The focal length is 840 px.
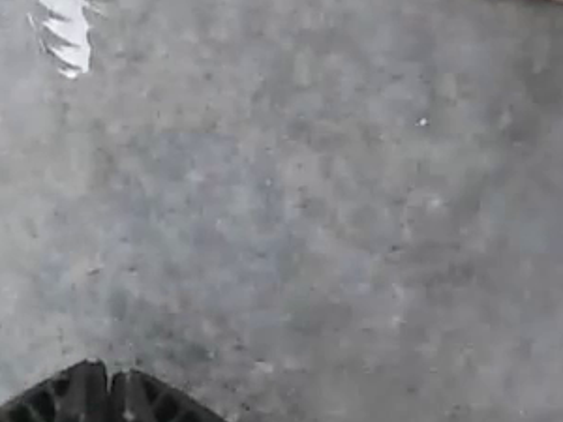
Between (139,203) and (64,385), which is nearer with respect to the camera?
(64,385)

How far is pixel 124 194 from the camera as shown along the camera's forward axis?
147mm

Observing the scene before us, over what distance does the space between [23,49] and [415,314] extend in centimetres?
8.4

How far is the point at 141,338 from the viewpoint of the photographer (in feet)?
0.47

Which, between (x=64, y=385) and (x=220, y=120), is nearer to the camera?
(x=64, y=385)

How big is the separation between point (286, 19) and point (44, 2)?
0.04m

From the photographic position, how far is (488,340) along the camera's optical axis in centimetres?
14.9

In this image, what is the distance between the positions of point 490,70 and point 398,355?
53 mm

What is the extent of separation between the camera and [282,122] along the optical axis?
152mm

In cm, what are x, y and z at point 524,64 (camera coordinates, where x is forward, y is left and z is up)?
(15.9, -4.3, 2.6)

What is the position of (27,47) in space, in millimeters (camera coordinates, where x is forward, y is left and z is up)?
(150, 46, 30)

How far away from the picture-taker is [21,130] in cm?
14.7

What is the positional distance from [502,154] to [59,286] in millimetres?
81

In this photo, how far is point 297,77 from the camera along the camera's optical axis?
0.505 ft

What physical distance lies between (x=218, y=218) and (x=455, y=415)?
0.05m

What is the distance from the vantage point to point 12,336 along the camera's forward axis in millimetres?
140

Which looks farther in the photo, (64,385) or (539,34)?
(539,34)

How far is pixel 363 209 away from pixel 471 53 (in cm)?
3.4

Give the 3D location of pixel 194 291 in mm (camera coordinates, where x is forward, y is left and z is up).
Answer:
(145, 15, -14)

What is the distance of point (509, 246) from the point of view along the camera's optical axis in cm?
15.2

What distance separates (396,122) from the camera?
0.506ft
